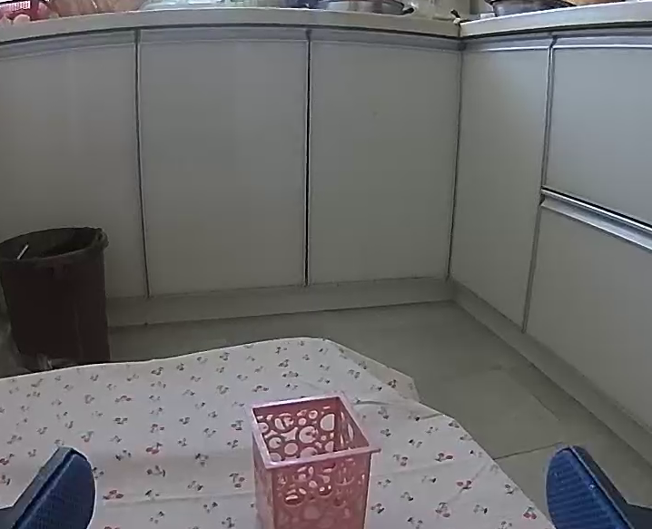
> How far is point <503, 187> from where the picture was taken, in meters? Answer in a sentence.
The distance from the camera to point <503, 187> is 1.235 m.
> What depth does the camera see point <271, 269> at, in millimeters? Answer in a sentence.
In this image, the depth of point <271, 269> is roughly 1409 mm.
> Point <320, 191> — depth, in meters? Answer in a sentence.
The depth of point <320, 191> is 1.374 m.
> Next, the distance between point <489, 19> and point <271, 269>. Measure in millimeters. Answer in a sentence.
In the real scene, point <489, 19> and point <271, 269> are separated by 808 mm, point to point.
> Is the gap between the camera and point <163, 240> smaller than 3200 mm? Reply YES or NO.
YES
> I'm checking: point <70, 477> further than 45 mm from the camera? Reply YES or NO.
YES
